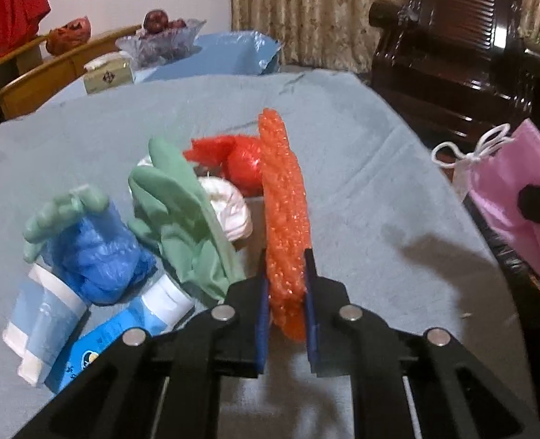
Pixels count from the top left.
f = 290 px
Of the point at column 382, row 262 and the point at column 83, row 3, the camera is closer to the point at column 382, row 262.
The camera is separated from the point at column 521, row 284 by thirteen centimetres.
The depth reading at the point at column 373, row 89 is one hundred sixteen centimetres.
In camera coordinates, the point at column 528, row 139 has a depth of ten centimetres.
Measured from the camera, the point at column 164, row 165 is eighteen centimetres away.
